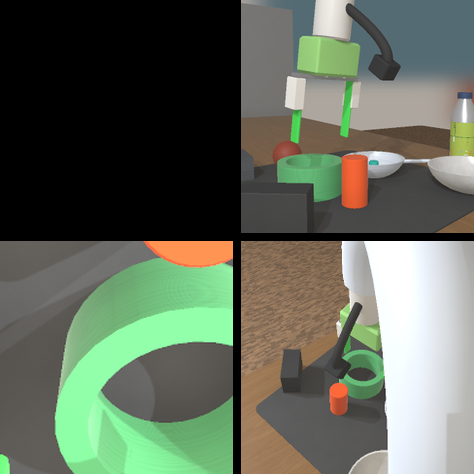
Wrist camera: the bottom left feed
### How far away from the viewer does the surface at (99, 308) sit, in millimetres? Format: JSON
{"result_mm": 169}

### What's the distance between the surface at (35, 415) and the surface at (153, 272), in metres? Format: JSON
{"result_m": 0.099}

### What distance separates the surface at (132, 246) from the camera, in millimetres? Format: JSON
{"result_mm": 179}

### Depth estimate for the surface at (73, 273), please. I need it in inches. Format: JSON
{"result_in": 7.3}

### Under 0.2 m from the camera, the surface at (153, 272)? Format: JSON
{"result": true}

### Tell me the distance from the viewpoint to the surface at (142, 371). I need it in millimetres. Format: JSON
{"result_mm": 211}

